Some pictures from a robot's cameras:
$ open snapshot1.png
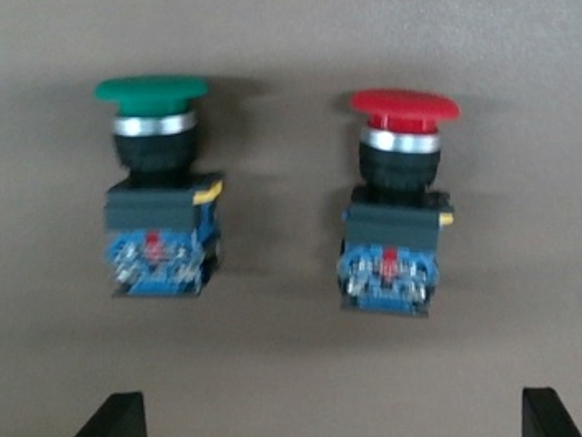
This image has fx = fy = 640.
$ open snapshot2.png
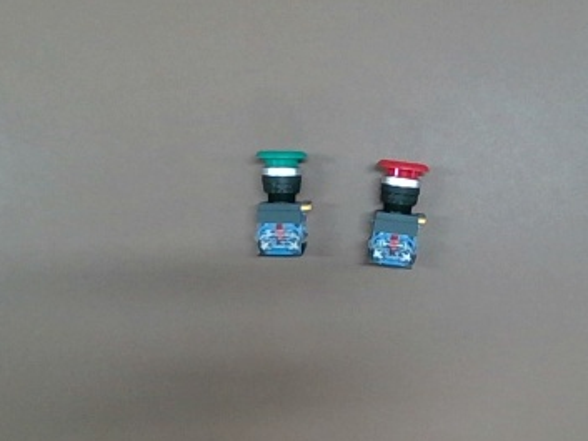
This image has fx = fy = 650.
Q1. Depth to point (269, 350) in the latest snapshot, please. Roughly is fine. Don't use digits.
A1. fifty-two centimetres

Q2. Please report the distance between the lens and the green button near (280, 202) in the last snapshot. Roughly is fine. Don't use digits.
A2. forty-nine centimetres

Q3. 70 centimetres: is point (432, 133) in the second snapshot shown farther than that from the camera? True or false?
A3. false

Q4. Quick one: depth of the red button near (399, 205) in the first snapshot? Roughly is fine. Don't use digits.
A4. twenty-three centimetres

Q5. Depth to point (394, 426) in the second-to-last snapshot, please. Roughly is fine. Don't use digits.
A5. twenty-seven centimetres

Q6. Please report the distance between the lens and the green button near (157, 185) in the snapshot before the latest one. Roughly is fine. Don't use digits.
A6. twenty-four centimetres

